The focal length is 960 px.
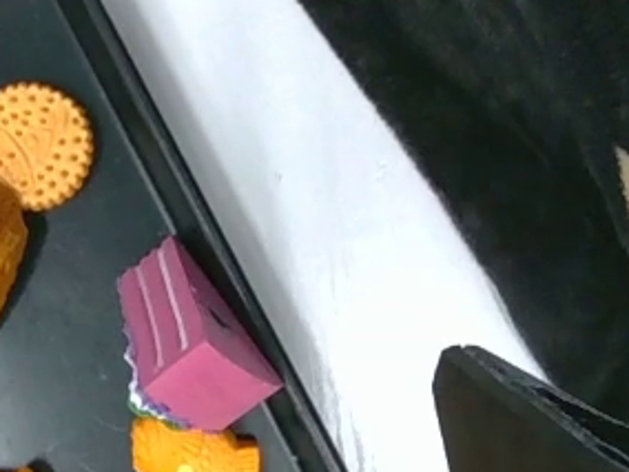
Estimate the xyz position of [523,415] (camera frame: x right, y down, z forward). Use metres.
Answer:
(0.024, 0.021, 0.118)

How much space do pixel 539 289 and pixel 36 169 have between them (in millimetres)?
190

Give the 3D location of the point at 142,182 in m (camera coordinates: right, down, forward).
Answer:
(-0.067, -0.021, 0.367)

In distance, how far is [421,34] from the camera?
35.5cm

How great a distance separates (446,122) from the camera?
0.361m

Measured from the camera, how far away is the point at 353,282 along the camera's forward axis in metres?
0.373

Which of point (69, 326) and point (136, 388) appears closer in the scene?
point (136, 388)

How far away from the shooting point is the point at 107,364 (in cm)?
36.3

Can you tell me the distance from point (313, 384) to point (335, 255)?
50 mm

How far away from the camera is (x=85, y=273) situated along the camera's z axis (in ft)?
1.193

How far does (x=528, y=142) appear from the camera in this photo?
356 mm

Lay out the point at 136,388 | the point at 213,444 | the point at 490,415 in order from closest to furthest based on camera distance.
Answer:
1. the point at 490,415
2. the point at 136,388
3. the point at 213,444

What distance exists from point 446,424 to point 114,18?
0.873ft

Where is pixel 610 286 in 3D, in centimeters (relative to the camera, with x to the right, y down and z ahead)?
(10.2, 1.8, 35.6)

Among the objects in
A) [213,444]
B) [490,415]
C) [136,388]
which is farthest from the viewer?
[213,444]

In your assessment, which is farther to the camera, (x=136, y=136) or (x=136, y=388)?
(x=136, y=136)

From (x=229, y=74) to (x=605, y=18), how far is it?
0.515 feet

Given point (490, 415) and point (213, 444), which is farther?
point (213, 444)

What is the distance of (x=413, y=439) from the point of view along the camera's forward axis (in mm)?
372

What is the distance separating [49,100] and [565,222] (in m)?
0.194

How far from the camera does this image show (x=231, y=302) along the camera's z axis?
0.345 m

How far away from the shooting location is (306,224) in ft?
1.221

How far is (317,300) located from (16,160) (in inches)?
4.98
